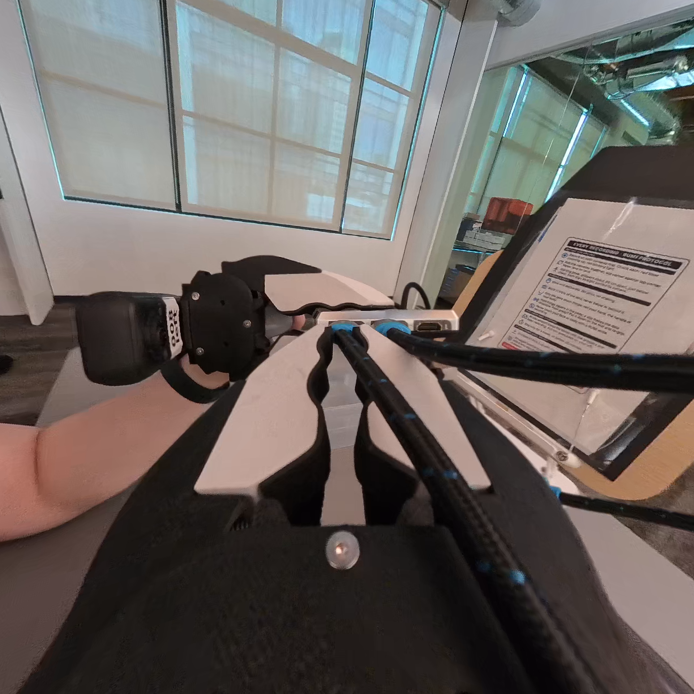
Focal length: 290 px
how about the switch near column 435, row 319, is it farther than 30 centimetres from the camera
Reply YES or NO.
NO

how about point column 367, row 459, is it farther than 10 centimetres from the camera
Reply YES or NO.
NO

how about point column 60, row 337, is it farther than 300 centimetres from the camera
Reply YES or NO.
NO

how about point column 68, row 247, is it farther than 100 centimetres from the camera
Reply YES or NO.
YES

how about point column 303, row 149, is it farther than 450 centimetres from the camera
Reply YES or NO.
NO

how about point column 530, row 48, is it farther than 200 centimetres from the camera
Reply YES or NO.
YES

